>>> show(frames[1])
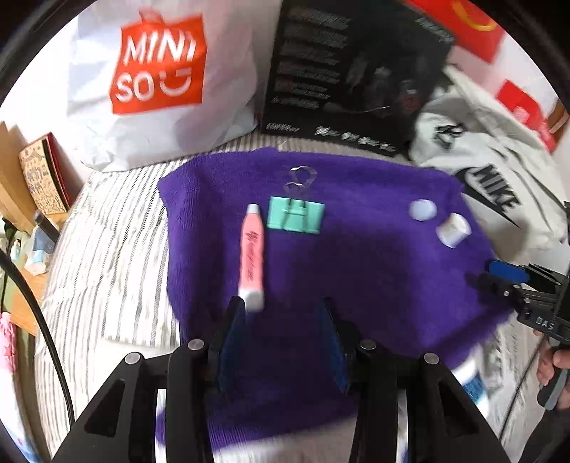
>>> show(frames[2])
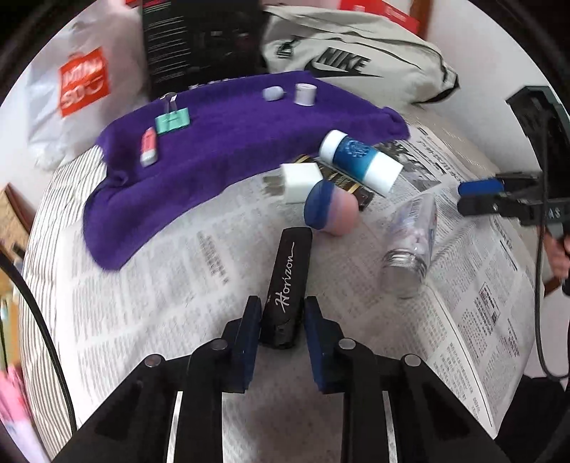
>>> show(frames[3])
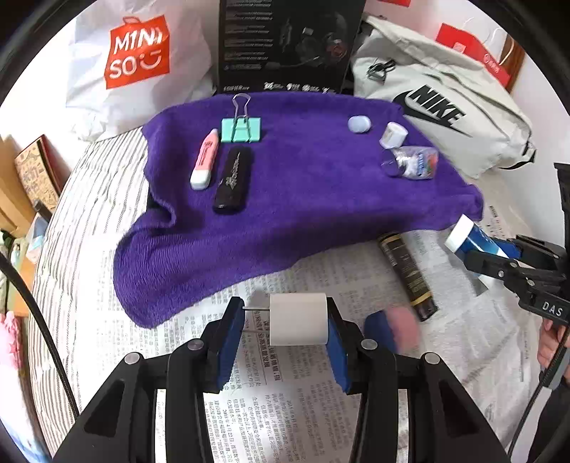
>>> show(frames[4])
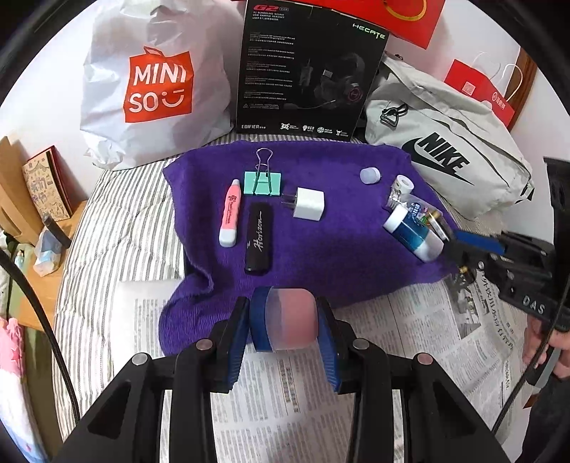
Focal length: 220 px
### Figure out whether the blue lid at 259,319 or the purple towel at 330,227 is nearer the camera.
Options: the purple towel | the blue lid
the blue lid

